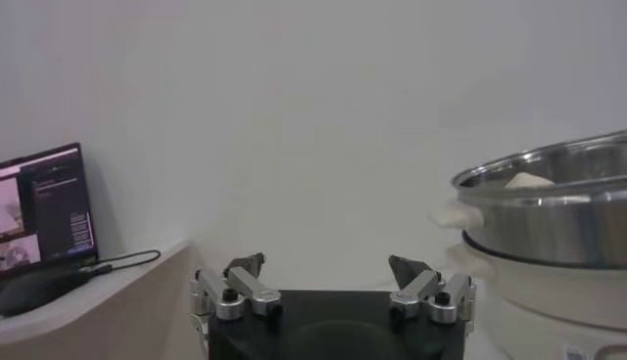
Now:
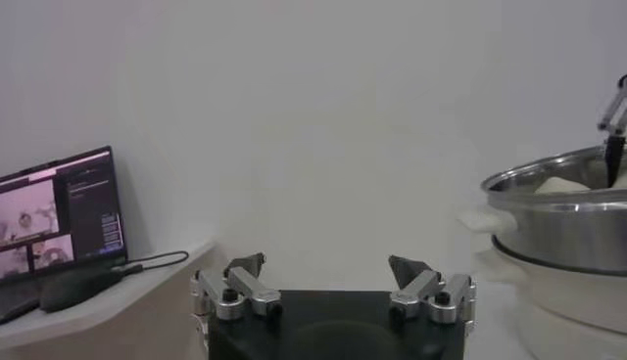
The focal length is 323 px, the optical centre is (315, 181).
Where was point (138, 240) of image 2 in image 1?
[109, 239]
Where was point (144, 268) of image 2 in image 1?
[114, 268]
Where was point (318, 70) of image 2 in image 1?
[295, 66]
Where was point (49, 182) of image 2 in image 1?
[12, 180]
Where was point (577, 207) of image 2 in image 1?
[540, 202]
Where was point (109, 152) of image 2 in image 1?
[77, 148]
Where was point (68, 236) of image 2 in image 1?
[34, 236]
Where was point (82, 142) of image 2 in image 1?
[49, 138]
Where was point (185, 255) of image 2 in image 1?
[157, 254]
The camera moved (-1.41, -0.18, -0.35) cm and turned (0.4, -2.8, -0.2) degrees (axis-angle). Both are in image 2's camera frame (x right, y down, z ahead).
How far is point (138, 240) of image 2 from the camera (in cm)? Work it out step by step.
In image 1: (109, 239)
Lens distortion: small
With the camera's turn undone = (109, 239) rotated by (-0.4, 2.8, 0.2) degrees = (130, 239)
Shift in x = 130 − 138 = -8 px, too small to triangulate
Estimated depth ≈ 72.4 cm
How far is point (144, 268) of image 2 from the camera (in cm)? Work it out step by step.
In image 1: (114, 268)
Lens distortion: small
With the camera's turn undone = (114, 268) rotated by (-0.4, 2.8, 0.2) degrees = (135, 267)
Shift in x = 135 − 144 = -9 px, too small to triangulate
Estimated depth ≈ 54.5 cm
